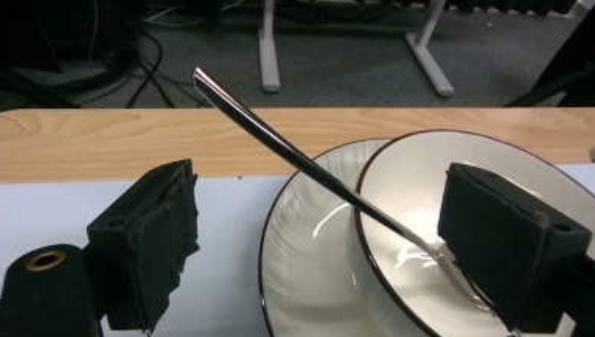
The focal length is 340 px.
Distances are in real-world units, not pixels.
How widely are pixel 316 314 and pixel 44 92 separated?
1180 mm

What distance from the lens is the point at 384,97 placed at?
4.542 ft

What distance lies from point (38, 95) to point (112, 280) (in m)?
1.21

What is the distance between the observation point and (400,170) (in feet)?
0.55

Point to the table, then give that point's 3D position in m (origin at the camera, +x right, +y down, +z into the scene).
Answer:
(75, 140), at (-0.173, -0.022, 0.256)

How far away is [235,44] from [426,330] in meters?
1.58

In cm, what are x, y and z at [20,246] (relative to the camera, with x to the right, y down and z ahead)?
(-15.0, 4.2, 17.6)

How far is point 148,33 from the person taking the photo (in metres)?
1.51

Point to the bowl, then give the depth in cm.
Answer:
[424, 218], 17.5 cm

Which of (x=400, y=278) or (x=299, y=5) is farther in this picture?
(x=299, y=5)

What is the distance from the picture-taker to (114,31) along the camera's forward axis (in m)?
1.15

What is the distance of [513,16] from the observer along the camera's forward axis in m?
2.12

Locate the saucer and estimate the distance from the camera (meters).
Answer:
(300, 264), 0.176 meters

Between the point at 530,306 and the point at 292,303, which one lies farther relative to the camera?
the point at 292,303

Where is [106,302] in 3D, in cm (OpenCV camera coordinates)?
(-3.8, 2.7, 6.5)

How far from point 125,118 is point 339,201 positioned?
0.19 meters

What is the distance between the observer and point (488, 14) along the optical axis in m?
2.09

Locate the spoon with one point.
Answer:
[323, 184]

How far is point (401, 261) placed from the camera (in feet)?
0.55

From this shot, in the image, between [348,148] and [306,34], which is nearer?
[348,148]

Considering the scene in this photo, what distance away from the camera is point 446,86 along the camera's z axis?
1431mm
